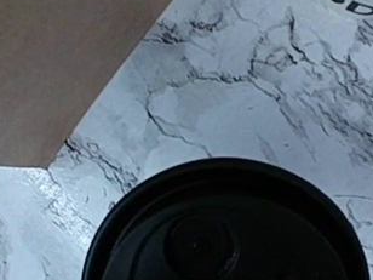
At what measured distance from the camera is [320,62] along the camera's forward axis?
22.7cm

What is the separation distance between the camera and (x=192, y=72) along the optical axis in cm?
23.3

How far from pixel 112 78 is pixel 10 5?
11.2 cm

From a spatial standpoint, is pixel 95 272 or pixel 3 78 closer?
pixel 95 272

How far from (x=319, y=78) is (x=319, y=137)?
34mm

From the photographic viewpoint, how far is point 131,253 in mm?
108

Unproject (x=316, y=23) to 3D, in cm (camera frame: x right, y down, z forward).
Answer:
(7.5, -6.8, 22.8)

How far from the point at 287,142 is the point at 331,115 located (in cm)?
2.9

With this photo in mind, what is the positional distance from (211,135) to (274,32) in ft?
0.227

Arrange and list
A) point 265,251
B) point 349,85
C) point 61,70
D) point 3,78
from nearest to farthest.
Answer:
1. point 265,251
2. point 3,78
3. point 61,70
4. point 349,85

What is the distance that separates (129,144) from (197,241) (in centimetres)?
13.4

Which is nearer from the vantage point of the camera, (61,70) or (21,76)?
(21,76)

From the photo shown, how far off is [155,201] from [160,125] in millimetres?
126

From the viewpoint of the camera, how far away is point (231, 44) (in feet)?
0.762

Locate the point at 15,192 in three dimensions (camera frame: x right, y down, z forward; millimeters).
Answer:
(-105, 31, 239)

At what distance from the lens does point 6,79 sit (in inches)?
6.01

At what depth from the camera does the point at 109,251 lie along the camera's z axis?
109 millimetres

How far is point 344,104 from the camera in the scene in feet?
0.733

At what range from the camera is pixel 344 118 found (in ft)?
0.732

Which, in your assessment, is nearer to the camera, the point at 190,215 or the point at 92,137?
the point at 190,215

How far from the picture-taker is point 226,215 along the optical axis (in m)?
0.107

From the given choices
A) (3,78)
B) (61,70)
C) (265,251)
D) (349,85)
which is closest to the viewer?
(265,251)

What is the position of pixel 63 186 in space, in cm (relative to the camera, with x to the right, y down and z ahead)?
(-7.2, 2.6, 23.6)
